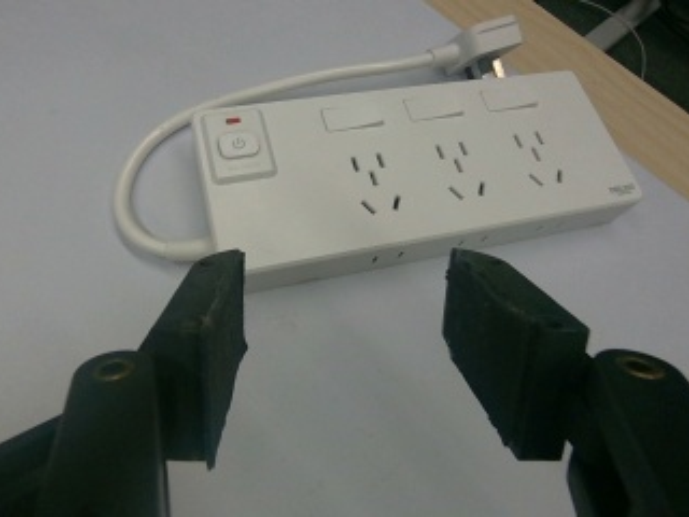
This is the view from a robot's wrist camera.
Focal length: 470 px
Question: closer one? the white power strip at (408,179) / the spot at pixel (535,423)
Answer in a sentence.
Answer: In the comparison between the white power strip at (408,179) and the spot at pixel (535,423), the closer to the camera is the spot at pixel (535,423).

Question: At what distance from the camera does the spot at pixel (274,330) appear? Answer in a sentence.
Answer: The depth at the spot at pixel (274,330) is 0.206 metres.

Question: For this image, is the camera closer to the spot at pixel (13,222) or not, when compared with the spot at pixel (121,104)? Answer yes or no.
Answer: yes

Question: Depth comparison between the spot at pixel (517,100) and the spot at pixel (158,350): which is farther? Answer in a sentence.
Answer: Between the spot at pixel (517,100) and the spot at pixel (158,350), the more distant from the lens is the spot at pixel (517,100).

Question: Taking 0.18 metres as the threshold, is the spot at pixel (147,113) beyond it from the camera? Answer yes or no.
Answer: yes

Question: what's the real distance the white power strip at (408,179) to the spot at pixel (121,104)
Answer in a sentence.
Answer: As the crow flies, the white power strip at (408,179) to the spot at pixel (121,104) is 0.153 metres.

